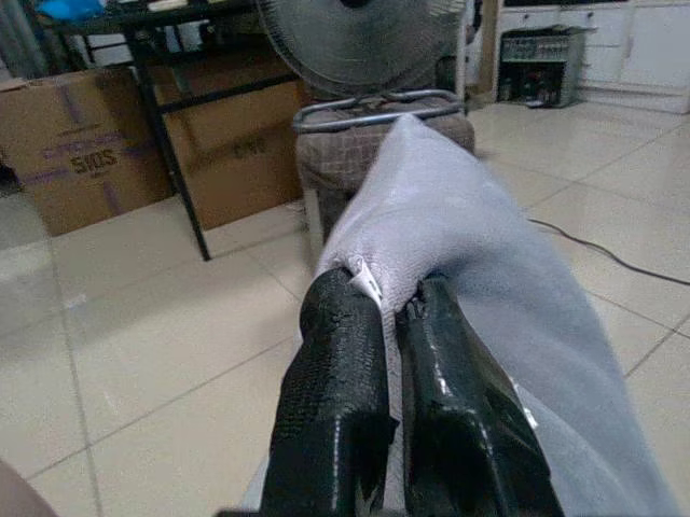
Prompt: Estimate the camera's range to the fan at (361, 37).
Response: 95 cm

Prompt: Now find how far the spot at (501, 264) is from the fan at (361, 37).
Response: 96 cm

Prompt: What's the distance from my viewpoint to the spot at (608, 349)?
Response: 13 cm

Prompt: closer to camera: the spot at (316, 95) or the spot at (406, 111)?
Response: the spot at (406, 111)

Prompt: Ranking the spot at (320, 164) and the spot at (501, 264) by distance from the camera, which comes out farther?
Response: the spot at (320, 164)

Prompt: How far off is the spot at (277, 271) from whoever took this picture?
Response: 127 cm

Prompt: Any idea how far the spot at (277, 271) is from the spot at (320, 164)?
Response: 43 cm

Prompt: Guess how far the spot at (188, 182) is from the lens.
Response: 143 cm

